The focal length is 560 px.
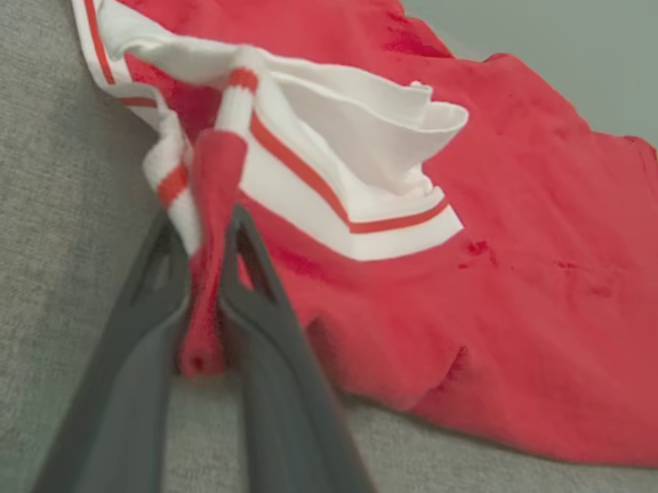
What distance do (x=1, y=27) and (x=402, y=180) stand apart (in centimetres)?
13.8

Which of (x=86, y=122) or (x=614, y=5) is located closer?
(x=86, y=122)

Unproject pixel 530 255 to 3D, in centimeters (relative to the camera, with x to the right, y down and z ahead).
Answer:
(7.7, 0.2, 24.7)

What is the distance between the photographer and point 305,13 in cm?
24.2

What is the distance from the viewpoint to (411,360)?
16.9 centimetres

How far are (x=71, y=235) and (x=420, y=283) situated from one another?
110mm

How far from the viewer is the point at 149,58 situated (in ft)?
0.49

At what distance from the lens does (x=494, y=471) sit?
192 millimetres

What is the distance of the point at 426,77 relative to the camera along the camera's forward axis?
28.2cm

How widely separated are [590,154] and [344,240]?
9.13 inches

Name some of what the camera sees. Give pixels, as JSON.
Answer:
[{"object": "pinched cloth", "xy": [209, 255]}]

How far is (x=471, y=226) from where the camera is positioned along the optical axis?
0.23 meters

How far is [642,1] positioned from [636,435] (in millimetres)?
658

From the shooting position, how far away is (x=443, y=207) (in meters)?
0.21

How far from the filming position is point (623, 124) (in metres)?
0.90

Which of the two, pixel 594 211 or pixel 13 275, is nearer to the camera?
pixel 13 275

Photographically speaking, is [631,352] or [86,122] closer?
[86,122]

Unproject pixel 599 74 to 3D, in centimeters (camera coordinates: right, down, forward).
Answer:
(34.6, -22.7, 80.9)
